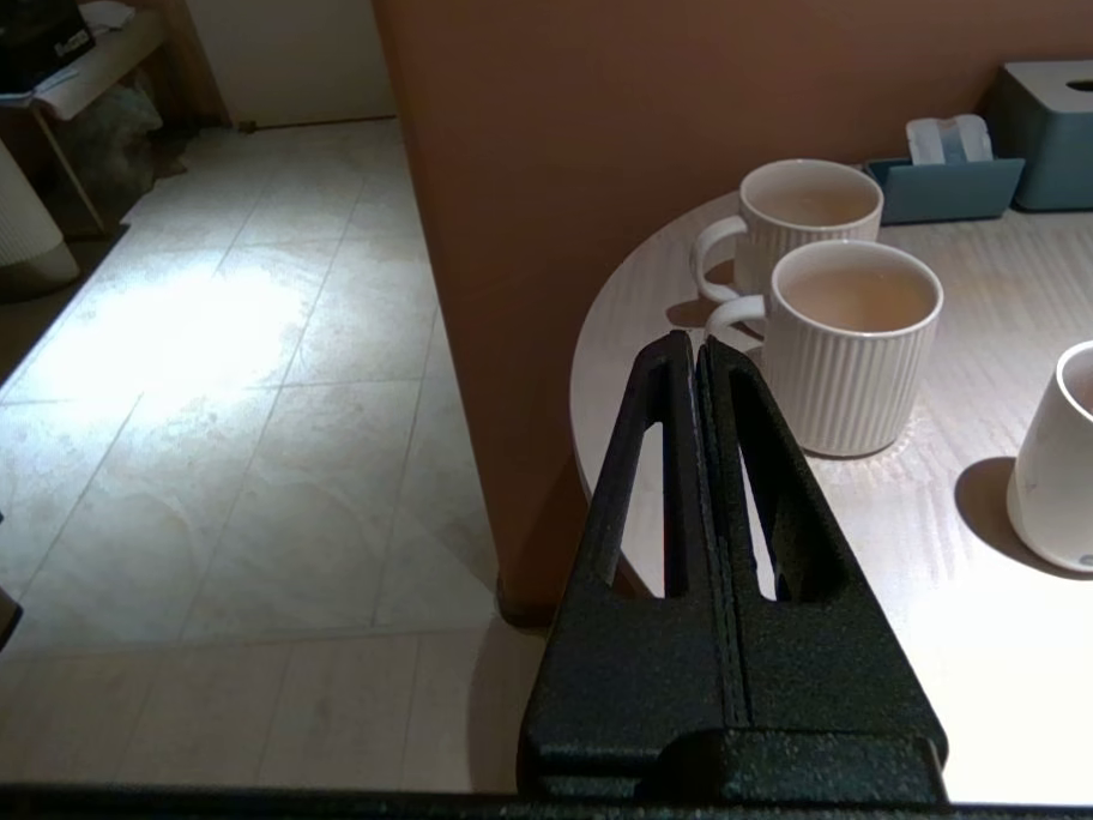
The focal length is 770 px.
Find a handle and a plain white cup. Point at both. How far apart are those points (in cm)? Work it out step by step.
Handle: pixel (732, 224), depth ≈ 50.3 cm
Plain white cup: pixel (811, 200), depth ≈ 54.4 cm
Offset in the image plane ≈ 6.8 cm
Depth offset = 54.4 - 50.3 = 4.1 cm
Total distance = √(offset in the image plane² + depth offset²) = √(6.8² + 4.1²) = 7.9 cm
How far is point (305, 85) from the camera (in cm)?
241.7
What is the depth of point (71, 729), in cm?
106.8
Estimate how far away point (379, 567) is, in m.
1.233
